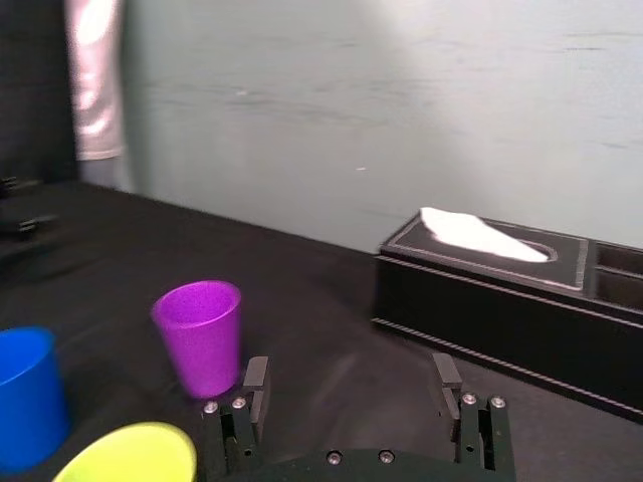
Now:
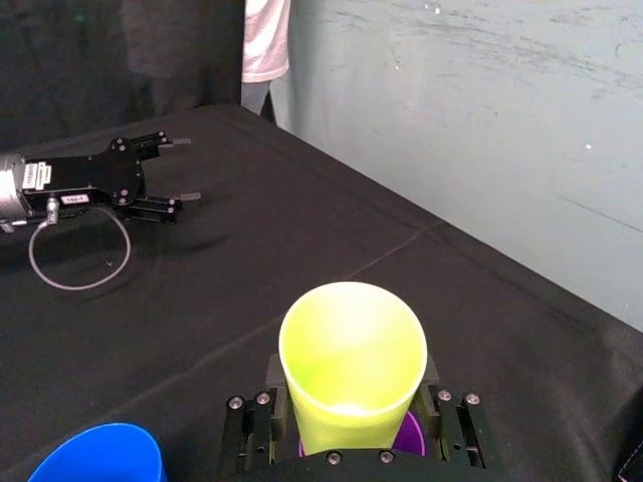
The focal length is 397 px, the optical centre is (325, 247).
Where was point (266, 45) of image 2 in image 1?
[102, 130]
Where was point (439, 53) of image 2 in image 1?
[249, 121]
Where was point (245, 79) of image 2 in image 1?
[83, 157]
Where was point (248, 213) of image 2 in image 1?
[101, 247]
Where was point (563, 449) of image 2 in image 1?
[346, 321]
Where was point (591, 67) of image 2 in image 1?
[345, 117]
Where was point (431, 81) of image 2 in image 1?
[248, 143]
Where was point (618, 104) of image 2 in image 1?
[367, 138]
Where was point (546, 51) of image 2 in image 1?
[317, 110]
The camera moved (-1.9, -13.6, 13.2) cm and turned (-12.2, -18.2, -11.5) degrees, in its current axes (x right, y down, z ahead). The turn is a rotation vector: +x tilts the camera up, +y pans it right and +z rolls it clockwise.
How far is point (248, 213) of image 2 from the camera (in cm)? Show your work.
In image 1: (101, 247)
Lens distortion: small
Corrected for the turn = (101, 247) rotated by (12.2, 18.2, 11.5) degrees = (254, 136)
Parallax in y = 136 − 213 = -77 px
Pixels from centre = 136 − 247 = -111 px
Depth = (focal length × move down − pixels from centre × move ahead) ÷ parallax = (397 × (-13.6) − (-111) × 13.2) ÷ (-77) = (-5399.2 − (-1465.2)) ÷ (-77) = -3934 ÷ (-77) = 51.1 cm
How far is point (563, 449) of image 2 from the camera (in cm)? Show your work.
In image 1: (346, 321)
Lens distortion: small
Corrected for the turn = (346, 321) rotated by (12.2, 18.2, 11.5) degrees = (469, 253)
Parallax in y = 253 − 449 = -196 px
Pixels from centre = 253 − 247 = 6 px
Depth = (focal length × move down − pixels from centre × move ahead) ÷ parallax = (397 × (-13.6) − 6 × 13.2) ÷ (-196) = (-5399.2 − 79.2) ÷ (-196) = -5478.4 ÷ (-196) = 28.0 cm
